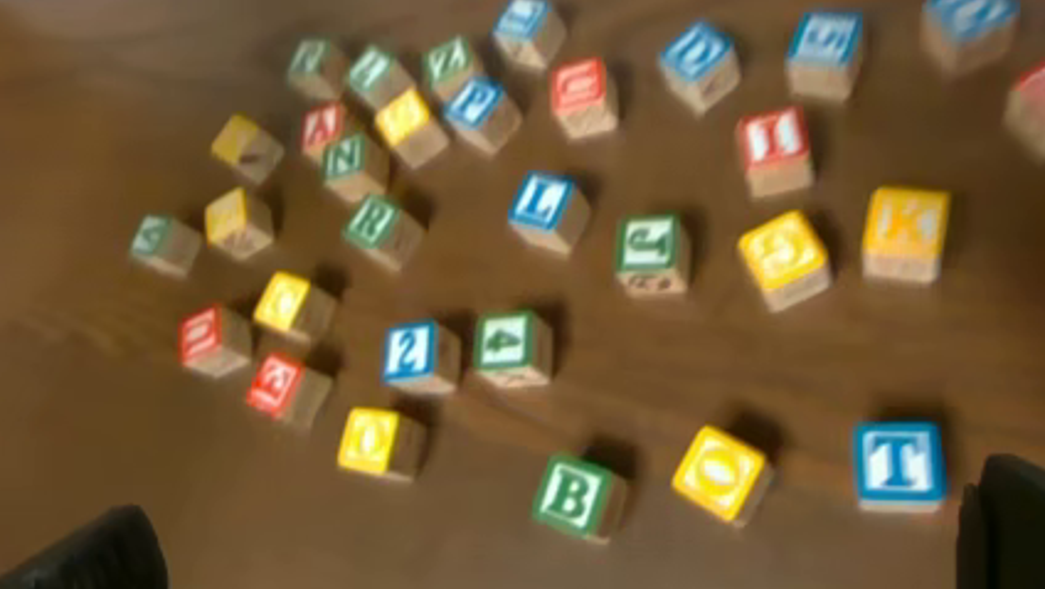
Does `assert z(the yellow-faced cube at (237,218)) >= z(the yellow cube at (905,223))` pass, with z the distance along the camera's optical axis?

yes

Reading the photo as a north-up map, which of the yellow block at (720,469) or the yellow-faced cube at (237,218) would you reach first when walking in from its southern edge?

the yellow block

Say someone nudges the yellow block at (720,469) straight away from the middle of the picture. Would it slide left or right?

right

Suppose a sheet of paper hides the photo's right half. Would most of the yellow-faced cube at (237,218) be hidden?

no

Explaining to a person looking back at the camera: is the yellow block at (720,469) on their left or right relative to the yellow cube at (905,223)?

right

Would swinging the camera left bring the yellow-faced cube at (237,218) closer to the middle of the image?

yes

